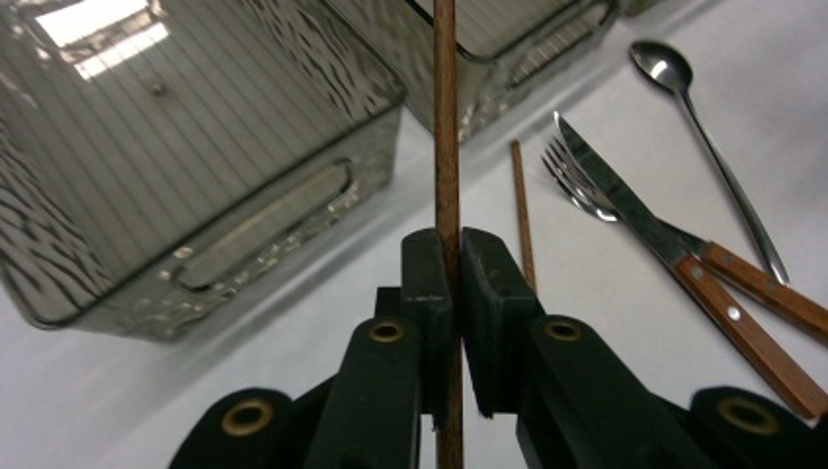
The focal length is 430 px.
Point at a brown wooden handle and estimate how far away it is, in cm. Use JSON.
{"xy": [784, 374], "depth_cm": 21.3}
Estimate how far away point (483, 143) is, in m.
0.258
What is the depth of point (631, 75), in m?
0.287
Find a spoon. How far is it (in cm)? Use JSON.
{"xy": [659, 61], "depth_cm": 29.0}
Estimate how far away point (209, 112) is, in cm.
24.6
